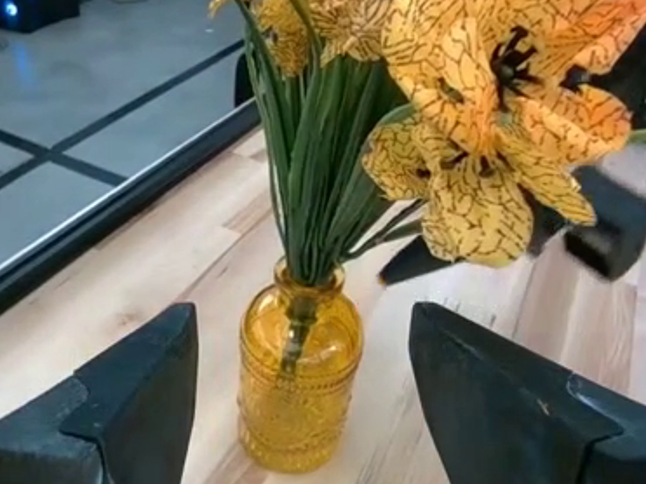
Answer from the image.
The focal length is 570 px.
pixel (477, 401)–the yellow vase near (298, 369) distance: 193 mm.
the yellow vase near (298, 369) z-depth: 270 mm.
estimated depth of pixel (537, 298): 465 mm.
pixel (79, 124) range from camera: 2390 mm.
